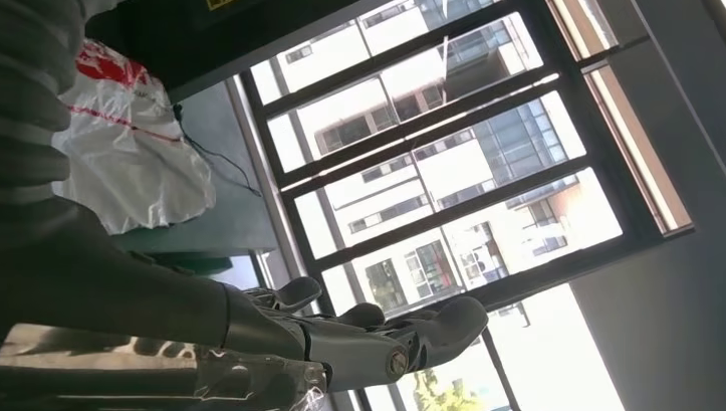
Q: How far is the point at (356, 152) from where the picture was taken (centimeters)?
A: about 276 centimeters
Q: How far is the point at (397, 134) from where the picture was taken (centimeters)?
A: about 272 centimeters
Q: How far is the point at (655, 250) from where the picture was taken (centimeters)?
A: about 233 centimeters
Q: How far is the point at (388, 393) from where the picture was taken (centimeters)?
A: about 270 centimeters
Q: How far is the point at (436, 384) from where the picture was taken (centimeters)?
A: about 265 centimeters
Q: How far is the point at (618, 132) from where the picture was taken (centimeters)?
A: about 242 centimeters
